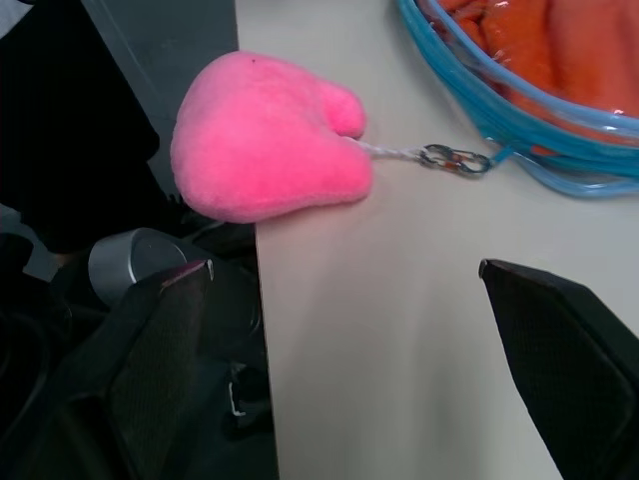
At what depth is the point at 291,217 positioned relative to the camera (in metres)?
0.186

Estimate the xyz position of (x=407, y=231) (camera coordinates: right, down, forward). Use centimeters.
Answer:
(4.1, -0.4, 17.2)

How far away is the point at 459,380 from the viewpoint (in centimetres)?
13.3

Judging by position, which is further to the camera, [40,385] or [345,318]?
[40,385]

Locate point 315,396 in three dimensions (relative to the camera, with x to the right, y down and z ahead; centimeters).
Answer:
(0.0, 5.7, 14.2)

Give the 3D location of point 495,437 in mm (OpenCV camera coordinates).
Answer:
(57, 62, 122)

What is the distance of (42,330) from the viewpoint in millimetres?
248

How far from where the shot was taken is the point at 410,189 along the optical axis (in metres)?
0.185

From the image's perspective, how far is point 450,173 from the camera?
186 mm

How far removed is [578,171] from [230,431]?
0.791 meters

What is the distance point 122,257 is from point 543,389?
1.116 ft

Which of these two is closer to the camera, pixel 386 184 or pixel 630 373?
pixel 630 373

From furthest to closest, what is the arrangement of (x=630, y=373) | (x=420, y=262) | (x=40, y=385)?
1. (x=40, y=385)
2. (x=420, y=262)
3. (x=630, y=373)

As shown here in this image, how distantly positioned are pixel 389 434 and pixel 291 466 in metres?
0.035

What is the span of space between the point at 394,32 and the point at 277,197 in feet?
0.534

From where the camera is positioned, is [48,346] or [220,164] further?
[48,346]

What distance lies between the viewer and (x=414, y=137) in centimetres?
20.3

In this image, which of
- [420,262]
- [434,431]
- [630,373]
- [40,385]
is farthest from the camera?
[40,385]

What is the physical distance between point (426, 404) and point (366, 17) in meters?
0.250

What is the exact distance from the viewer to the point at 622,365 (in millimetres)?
57

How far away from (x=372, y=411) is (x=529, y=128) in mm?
139

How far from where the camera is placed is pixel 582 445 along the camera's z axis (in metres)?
0.064

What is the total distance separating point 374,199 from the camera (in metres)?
0.185
